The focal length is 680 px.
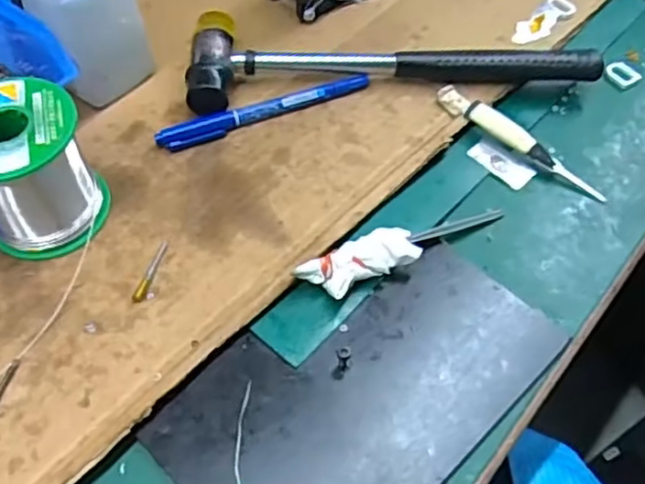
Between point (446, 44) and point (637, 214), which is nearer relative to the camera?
point (637, 214)

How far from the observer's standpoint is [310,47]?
464 millimetres

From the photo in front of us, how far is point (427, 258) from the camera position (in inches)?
14.76

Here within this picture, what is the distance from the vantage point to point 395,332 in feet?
1.153

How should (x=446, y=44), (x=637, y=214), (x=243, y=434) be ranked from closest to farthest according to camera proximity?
1. (x=243, y=434)
2. (x=637, y=214)
3. (x=446, y=44)

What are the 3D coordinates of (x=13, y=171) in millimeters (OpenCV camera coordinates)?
(-147, -33, 314)

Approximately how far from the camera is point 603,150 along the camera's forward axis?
0.428 meters

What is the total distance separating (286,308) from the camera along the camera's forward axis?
0.350 meters

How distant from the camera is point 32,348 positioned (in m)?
0.332

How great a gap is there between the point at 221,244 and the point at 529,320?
16.7 centimetres

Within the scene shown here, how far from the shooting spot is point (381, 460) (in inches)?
12.28

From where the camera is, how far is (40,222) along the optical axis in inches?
14.44

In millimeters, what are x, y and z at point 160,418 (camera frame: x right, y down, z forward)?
(-77, 84, 319)

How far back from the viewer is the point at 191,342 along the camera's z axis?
33.5cm

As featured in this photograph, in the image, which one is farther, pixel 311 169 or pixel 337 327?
pixel 311 169

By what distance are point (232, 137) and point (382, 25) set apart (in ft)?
0.478

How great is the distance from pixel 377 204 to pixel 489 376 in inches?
4.40

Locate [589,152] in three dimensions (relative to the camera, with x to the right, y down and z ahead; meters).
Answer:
(0.165, -0.055, 0.428)

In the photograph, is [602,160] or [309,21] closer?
[602,160]

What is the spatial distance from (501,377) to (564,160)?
0.155 meters

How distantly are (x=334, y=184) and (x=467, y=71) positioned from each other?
118 mm

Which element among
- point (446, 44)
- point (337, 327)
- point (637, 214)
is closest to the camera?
point (337, 327)

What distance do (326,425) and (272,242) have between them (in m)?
0.103
